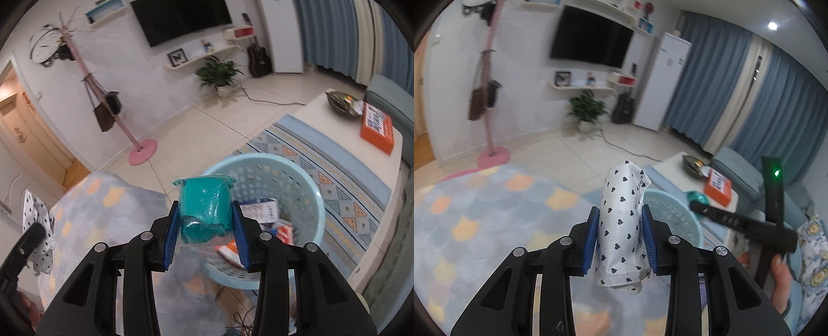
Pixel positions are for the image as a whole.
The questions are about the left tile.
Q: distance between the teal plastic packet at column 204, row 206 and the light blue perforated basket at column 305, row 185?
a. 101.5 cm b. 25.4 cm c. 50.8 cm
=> b
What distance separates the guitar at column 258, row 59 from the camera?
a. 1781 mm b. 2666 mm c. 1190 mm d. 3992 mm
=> a
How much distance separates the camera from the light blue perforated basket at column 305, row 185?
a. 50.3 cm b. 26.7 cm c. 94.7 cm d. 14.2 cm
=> b
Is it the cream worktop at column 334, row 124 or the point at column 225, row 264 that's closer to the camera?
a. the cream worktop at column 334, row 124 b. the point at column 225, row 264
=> b
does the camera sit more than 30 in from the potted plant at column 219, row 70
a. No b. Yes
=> b
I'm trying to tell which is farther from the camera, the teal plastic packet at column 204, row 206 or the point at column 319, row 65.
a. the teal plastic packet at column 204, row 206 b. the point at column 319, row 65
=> b
